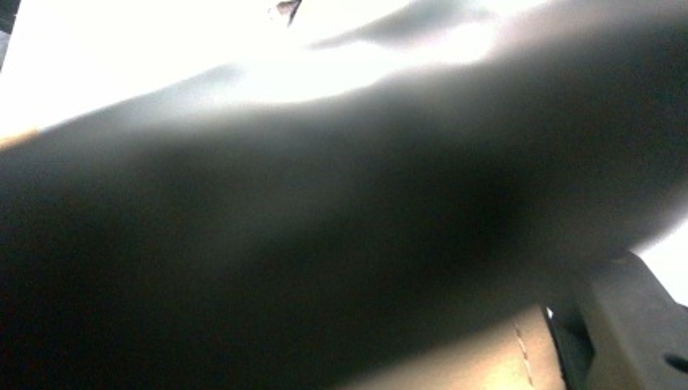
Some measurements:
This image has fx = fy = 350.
Find the distance between the spot at (78, 70) and the camera. I need it in millimetres. Answer in a sentence. Answer: That's 176mm.
Kindly provide the distance between the spot at (30, 38) and the spot at (163, 21). I need it in millimetres. Answer in a sentence. Answer: It's about 85mm.
Taking 500mm as the threshold, is the spot at (163, 21) beyond it from the camera? True or false? Answer: False
